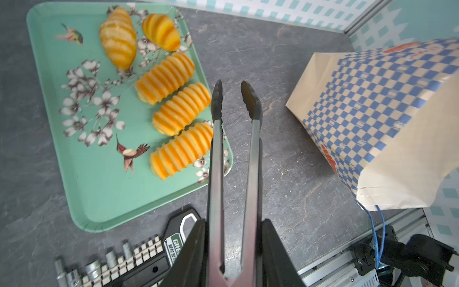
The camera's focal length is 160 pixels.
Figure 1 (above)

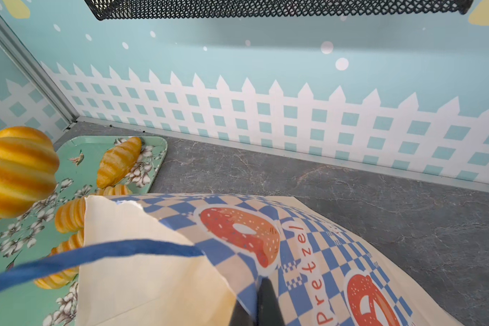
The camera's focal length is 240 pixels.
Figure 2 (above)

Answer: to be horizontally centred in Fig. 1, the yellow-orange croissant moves right.
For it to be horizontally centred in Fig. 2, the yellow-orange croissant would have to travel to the right.
